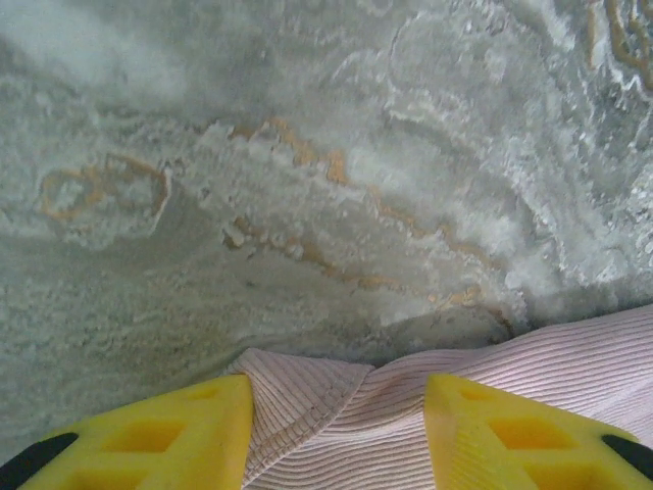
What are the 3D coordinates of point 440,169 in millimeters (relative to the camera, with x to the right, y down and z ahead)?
(25, -17, 92)

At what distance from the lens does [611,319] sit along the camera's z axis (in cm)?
12.2

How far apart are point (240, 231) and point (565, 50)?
8.6 cm

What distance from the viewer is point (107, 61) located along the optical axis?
0.067m

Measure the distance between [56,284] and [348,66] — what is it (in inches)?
2.75

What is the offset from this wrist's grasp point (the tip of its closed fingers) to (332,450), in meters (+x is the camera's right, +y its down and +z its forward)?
(-0.001, 0.017, 0.009)

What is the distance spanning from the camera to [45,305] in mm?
75

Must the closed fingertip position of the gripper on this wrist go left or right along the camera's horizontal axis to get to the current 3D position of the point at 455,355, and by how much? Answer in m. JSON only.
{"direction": "right", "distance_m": 0.032}

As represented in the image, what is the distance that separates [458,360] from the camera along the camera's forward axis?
0.105 m

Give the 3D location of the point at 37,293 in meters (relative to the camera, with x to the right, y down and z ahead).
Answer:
(-0.055, 0.009, 0.074)

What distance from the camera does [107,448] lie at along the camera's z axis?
0.061 meters

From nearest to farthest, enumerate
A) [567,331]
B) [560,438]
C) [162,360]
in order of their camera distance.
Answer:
[560,438]
[162,360]
[567,331]

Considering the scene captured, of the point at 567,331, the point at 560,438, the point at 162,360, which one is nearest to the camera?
the point at 560,438

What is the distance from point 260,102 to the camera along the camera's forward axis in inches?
2.99

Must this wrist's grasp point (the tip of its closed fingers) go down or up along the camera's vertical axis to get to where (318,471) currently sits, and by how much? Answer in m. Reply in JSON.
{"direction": "down", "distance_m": 0.023}

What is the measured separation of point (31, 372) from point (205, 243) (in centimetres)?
4.2

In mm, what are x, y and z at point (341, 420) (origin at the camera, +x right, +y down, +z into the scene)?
(2, 43, 97)

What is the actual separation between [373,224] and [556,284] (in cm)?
6.2

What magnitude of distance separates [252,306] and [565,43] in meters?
0.094

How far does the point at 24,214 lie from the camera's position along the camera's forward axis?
7.0cm

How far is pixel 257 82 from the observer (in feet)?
0.245

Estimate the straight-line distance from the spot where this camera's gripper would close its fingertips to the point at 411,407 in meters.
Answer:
0.020

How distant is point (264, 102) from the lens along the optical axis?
0.076 m

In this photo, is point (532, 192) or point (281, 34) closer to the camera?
point (281, 34)

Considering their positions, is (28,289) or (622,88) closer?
(28,289)

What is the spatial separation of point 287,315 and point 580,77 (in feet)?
0.297

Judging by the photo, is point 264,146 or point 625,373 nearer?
point 264,146
